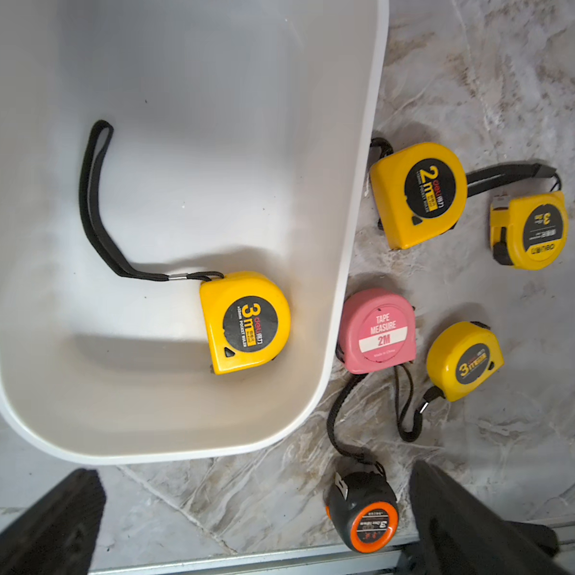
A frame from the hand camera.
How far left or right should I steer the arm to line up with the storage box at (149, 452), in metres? left: 0.056
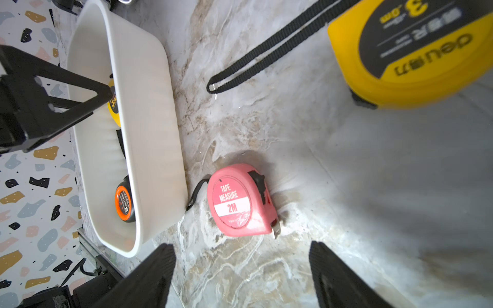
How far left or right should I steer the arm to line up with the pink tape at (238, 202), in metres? left: 0.005
